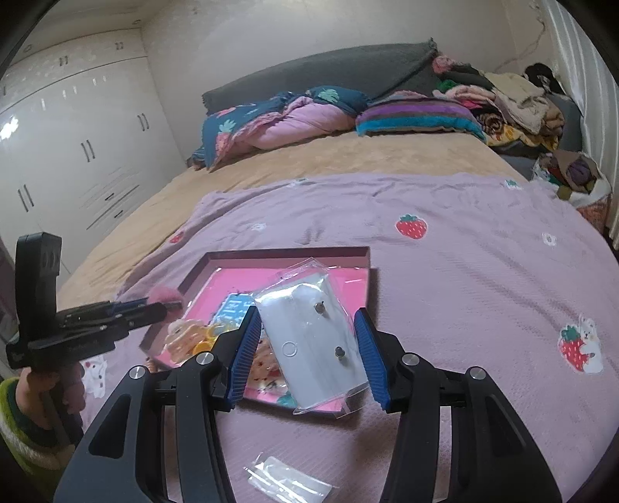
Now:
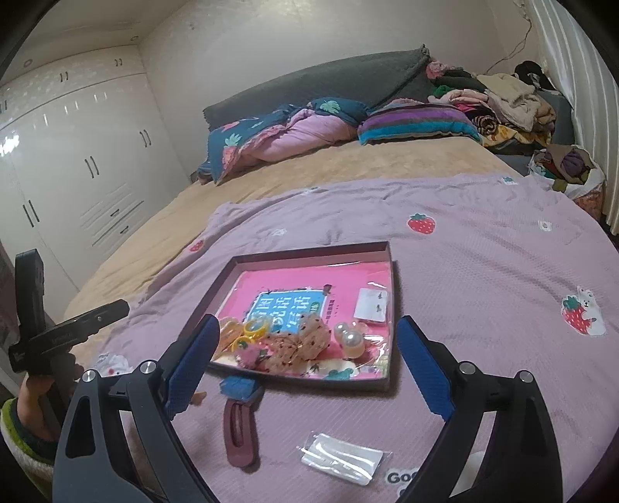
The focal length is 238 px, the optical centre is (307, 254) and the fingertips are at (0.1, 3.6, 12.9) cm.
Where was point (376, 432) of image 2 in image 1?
[330, 465]
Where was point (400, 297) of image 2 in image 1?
[376, 311]
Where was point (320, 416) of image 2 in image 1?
[273, 439]
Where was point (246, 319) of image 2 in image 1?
[212, 322]
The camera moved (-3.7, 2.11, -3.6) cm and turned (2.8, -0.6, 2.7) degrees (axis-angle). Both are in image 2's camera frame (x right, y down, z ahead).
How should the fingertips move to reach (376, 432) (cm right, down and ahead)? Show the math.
In image 1: (330, 465)
Lens distortion: too large to triangulate
Depth by eye ≈ 17.9 cm
Right of the camera ≈ 6.8 cm
Down from the camera ≈ 17.6 cm
From the fingertips = (right, down, depth) − fingertips = (6.8, 17.6, 17.9) − (0.1, 3.6, 12.9) = (6.7, 14.0, 5.0) cm
Between the fingers? no
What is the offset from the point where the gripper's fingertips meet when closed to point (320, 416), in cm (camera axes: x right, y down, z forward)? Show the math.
In image 1: (273, 439)
Lens distortion: too large to triangulate
Depth by eye ≈ 21.0 cm
Right of the camera ≈ 1.3 cm
Down from the camera ≈ 17.3 cm
From the fingertips = (right, down, depth) − fingertips = (1.3, 17.3, 21.0) − (0.1, 3.6, 12.9) = (1.2, 13.7, 8.1) cm
Between the fingers? no
